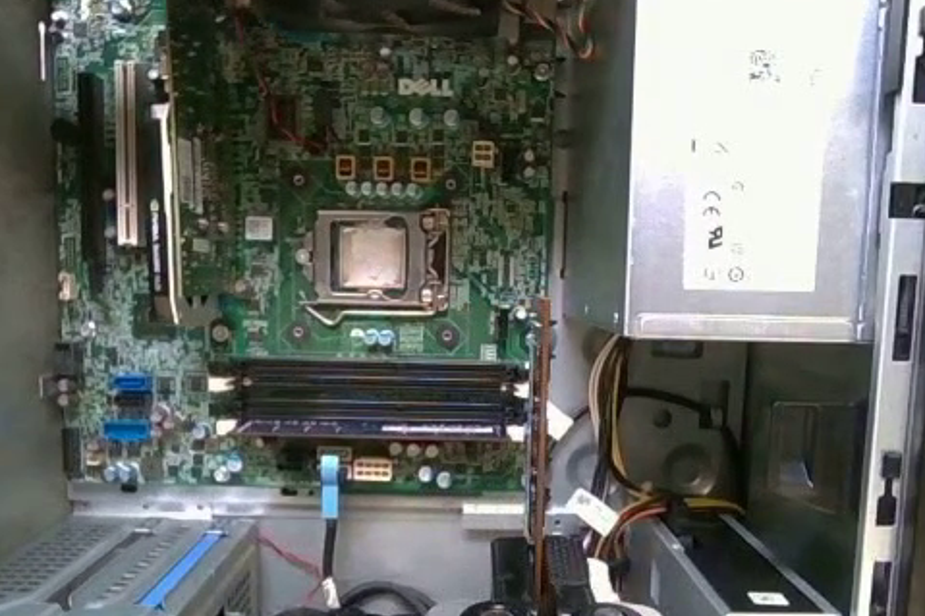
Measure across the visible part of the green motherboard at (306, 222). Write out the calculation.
Real size: about 24.4 cm
Endpoints: (60, 217), (550, 227)
Size in the image = sqrt((550 - 60)^2 + (227 - 217)^2) = 490 px
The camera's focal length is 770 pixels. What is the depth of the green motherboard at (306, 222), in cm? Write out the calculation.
Distance from the camera = focal length * real size / size in the image = 770 * 24.4 / 490 = 38.3 cm
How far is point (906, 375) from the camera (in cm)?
23.9
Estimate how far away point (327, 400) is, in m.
0.382
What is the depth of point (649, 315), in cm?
24.5
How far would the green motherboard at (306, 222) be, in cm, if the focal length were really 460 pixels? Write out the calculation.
Distance from the camera = focal length * real size / size in the image = 460 * 24.4 / 490 = 22.9 cm
